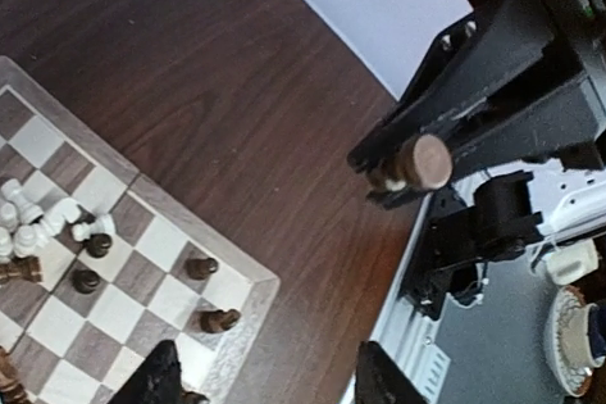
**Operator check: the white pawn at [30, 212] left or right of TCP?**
left

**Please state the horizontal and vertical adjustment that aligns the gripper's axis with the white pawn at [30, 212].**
Left by 14.9 cm, then down by 5.4 cm

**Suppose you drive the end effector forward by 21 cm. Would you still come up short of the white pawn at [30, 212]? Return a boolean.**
False

